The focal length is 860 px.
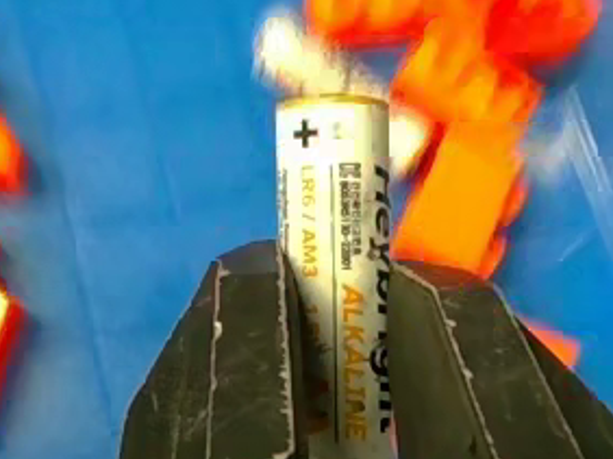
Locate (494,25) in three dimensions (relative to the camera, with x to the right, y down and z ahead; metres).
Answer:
(0.045, -0.049, 0.208)

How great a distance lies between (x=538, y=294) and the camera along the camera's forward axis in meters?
0.206

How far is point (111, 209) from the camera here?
19.8cm

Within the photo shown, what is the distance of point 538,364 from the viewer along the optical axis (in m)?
0.076

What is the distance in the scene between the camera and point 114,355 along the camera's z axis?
18.6cm

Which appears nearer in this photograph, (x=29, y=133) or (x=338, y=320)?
(x=338, y=320)

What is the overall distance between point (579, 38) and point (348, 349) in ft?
0.445

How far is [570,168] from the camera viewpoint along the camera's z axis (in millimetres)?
216

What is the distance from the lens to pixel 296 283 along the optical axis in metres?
0.103

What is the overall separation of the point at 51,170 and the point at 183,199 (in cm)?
3.2

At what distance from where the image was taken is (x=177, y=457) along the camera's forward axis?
64mm

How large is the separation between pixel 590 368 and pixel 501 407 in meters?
0.145

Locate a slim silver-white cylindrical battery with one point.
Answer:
[340,294]

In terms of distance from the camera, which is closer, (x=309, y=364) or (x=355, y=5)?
(x=309, y=364)

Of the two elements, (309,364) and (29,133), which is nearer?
(309,364)

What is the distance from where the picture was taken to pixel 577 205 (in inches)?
8.40

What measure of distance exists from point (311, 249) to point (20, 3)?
0.145 metres

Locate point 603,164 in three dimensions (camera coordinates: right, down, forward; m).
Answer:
(0.071, -0.016, 0.210)
